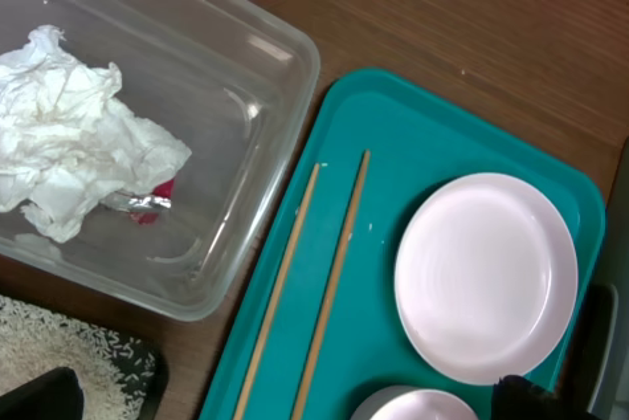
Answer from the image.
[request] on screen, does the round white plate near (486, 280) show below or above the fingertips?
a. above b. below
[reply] a.
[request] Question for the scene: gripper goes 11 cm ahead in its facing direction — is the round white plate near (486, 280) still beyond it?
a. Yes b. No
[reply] a.
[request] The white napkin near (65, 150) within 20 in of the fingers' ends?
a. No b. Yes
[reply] b.
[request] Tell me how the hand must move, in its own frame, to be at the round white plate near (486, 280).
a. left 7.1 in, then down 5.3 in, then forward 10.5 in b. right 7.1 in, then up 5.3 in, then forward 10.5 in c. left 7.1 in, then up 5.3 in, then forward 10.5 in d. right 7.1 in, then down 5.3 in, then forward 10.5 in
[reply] d.
